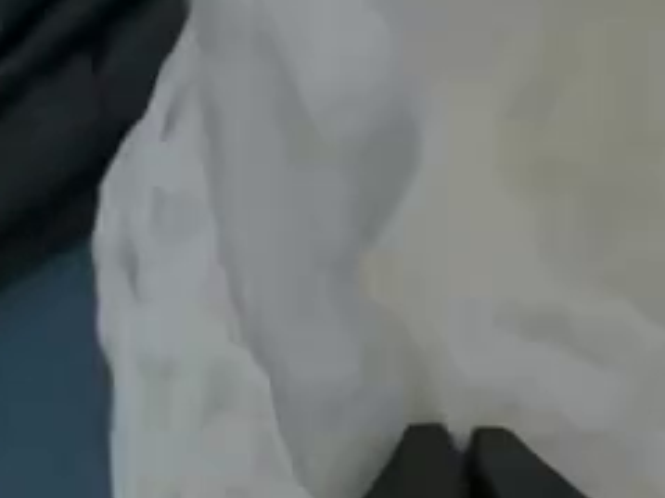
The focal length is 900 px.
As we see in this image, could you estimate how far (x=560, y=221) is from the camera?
177 millimetres

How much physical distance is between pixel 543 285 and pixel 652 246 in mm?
23

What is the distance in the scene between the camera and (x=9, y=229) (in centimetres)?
24.6

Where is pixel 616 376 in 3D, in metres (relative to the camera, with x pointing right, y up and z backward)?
(0.053, -0.024, -0.165)

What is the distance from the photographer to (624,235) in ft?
0.574

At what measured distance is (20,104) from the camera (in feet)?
0.797

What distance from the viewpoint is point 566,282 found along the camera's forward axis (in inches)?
6.80

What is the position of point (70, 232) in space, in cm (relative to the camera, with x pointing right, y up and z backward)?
(-7.1, 0.4, -25.1)

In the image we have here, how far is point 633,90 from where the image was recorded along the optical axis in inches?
7.20

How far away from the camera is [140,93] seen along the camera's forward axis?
23.7cm

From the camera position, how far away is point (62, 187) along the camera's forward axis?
24.3 centimetres

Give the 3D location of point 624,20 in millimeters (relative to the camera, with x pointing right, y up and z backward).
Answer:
(60, 47, -187)

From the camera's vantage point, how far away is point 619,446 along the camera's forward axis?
15.9cm
